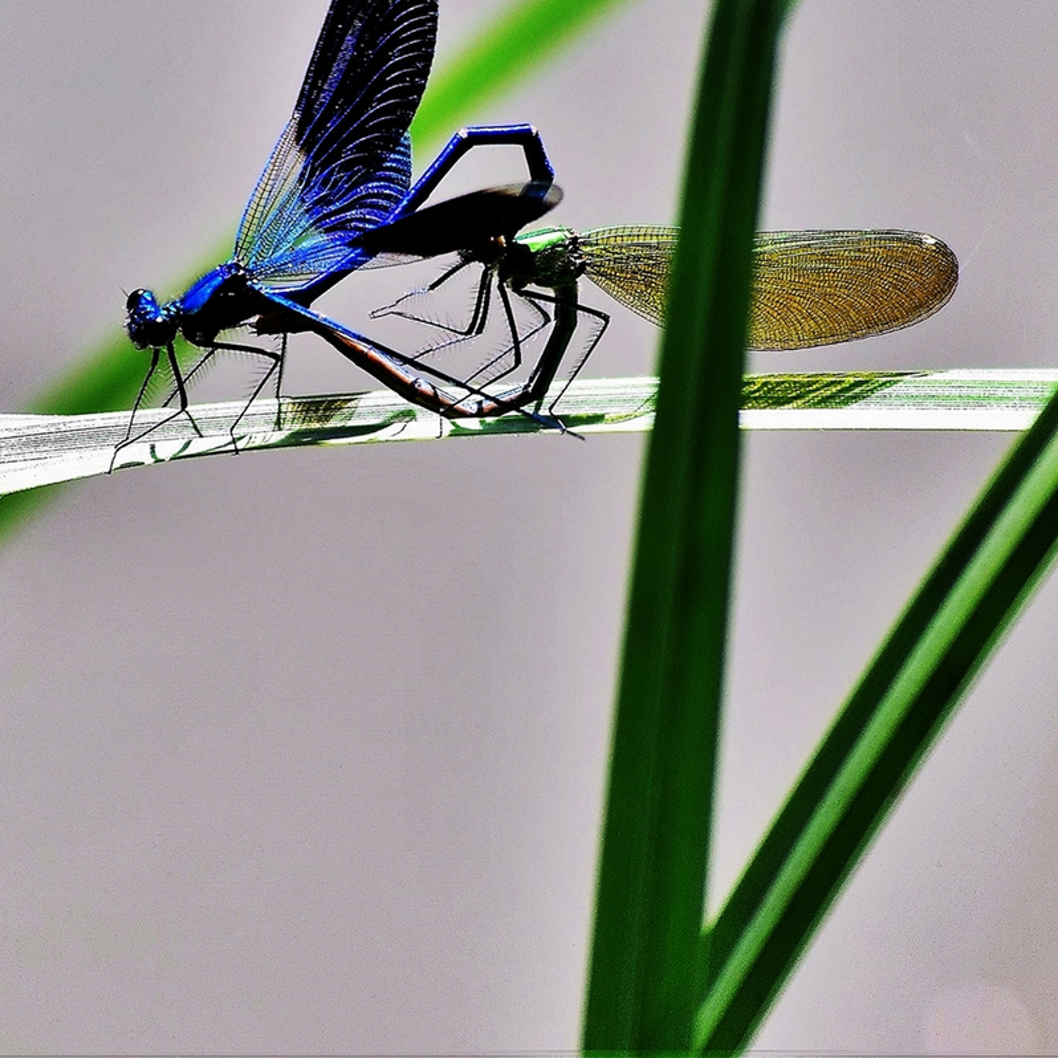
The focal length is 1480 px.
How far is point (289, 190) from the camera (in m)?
0.120
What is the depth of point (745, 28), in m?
0.051
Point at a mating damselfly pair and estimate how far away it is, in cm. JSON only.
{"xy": [491, 232], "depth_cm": 11.3}
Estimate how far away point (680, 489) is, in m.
0.052
